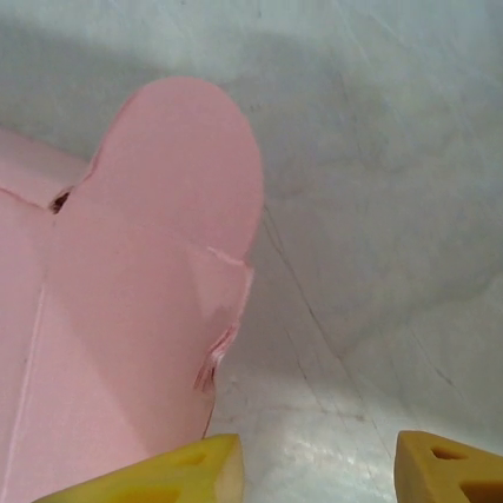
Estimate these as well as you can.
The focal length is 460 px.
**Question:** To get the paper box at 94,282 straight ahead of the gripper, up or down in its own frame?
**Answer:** Move up.

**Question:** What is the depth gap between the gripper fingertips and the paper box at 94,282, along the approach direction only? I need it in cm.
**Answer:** About 2.2 centimetres.

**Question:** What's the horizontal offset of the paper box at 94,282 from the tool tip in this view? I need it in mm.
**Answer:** Looks like 48 millimetres left.

